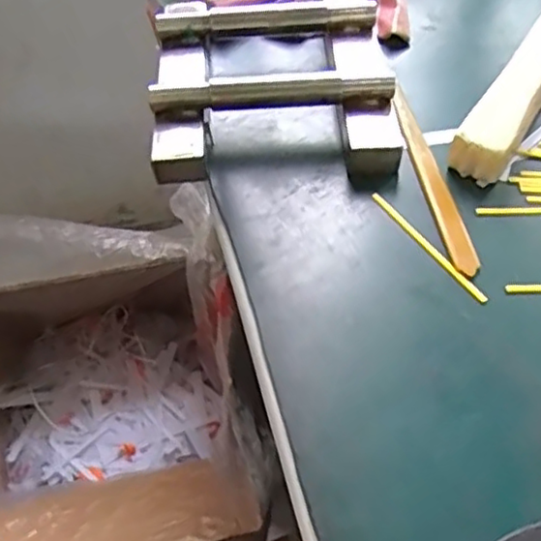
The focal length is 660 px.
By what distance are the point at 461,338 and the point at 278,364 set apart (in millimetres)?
111

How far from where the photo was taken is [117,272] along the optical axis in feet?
2.858

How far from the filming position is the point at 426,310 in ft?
1.344

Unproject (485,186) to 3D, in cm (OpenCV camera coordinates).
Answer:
(15.4, -6.0, 47.2)

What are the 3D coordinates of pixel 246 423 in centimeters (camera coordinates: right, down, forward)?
(-2.6, 16.5, 71.9)

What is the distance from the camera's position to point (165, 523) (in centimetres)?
71.7

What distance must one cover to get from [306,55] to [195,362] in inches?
21.84

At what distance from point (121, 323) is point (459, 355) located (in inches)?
29.36

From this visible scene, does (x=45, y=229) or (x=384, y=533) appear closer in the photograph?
(x=384, y=533)

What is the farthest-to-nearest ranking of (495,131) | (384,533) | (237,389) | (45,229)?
1. (45,229)
2. (237,389)
3. (495,131)
4. (384,533)

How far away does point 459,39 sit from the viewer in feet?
2.013

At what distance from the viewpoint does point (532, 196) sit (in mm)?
463

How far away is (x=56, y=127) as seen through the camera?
1213mm

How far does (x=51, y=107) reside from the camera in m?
1.176

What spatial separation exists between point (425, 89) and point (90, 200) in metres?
0.902

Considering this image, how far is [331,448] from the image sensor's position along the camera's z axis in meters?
0.362

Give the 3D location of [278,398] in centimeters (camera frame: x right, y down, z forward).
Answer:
(0.4, 7.3, 38.2)

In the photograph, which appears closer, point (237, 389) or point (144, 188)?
point (237, 389)

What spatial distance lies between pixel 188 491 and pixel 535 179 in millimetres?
511

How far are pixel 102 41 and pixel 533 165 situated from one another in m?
0.852

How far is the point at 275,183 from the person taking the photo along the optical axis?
48.0 cm

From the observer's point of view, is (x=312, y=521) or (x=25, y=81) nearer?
(x=312, y=521)

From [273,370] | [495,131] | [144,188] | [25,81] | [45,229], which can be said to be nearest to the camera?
[273,370]
